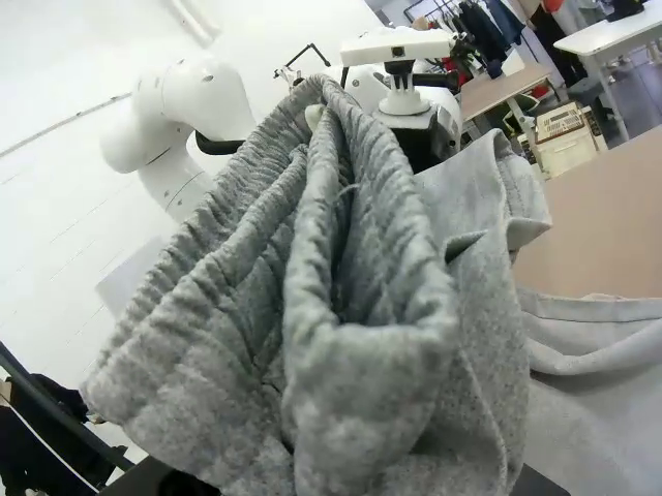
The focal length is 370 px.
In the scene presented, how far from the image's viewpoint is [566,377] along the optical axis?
31.2cm

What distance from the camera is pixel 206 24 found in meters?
3.311

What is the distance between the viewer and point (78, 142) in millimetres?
2636

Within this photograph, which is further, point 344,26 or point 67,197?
point 344,26

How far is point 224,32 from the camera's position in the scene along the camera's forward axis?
3387 mm

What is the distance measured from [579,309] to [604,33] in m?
1.564

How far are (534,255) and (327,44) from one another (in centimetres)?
365.6

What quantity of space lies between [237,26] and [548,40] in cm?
320.5

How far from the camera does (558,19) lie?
2.452 m

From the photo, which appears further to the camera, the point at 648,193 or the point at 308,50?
the point at 308,50

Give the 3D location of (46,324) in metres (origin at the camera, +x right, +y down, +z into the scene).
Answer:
(-2.014, 0.473, 2.062)

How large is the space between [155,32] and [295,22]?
1.640m

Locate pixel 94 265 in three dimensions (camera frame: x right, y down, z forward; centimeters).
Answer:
(-184.7, 5.6, 251.3)

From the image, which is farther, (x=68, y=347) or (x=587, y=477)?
(x=68, y=347)

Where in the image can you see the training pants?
(331,311)

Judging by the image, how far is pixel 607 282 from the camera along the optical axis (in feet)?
1.181

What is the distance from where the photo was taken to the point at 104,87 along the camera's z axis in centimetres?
286.9

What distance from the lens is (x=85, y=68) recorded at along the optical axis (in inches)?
106.41
